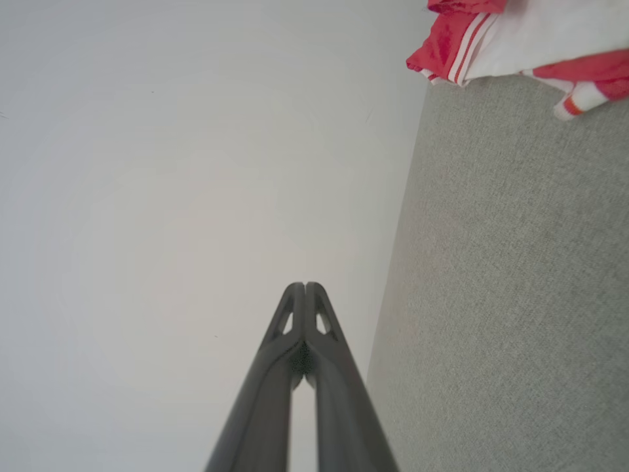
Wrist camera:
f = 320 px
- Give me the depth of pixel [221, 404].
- Depth: 77.8 cm.
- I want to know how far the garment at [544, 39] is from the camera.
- That's 13.9 cm.
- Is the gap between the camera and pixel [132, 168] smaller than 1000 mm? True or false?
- True.
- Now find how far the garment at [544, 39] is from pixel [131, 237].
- It's about 63.2 cm.
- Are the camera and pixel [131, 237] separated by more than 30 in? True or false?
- False.
